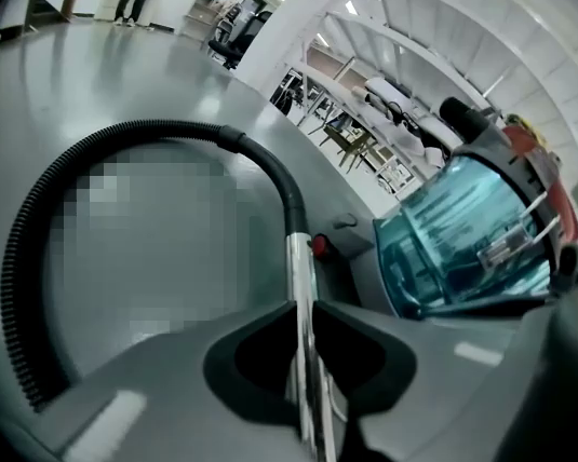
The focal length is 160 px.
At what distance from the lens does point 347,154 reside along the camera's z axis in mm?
1415

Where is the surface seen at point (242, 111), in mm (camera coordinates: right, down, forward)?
(-180, -440, 509)

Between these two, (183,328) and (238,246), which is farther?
(238,246)

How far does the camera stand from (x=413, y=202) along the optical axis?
0.222m

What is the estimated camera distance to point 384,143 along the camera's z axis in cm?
99.5

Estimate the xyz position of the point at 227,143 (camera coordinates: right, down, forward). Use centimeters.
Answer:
(-10.8, -14.9, 24.9)

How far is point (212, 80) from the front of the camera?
1.850ft

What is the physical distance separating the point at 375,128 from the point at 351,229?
3.877ft

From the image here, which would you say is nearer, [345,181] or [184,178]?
[184,178]

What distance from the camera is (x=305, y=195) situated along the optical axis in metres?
0.406

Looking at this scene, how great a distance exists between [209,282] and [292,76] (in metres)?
5.885

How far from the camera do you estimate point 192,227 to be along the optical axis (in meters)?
0.201

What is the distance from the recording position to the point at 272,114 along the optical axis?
683 mm

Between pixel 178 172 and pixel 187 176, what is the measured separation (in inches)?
0.64

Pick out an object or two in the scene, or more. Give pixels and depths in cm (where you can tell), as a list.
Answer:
- wand (300,270): 14.8 cm
- black ribbed hose (145,130)
- red button (322,246): 27.7 cm

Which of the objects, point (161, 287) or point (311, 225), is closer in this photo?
point (161, 287)

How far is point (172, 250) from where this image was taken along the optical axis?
0.171 meters

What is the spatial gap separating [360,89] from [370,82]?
136 mm
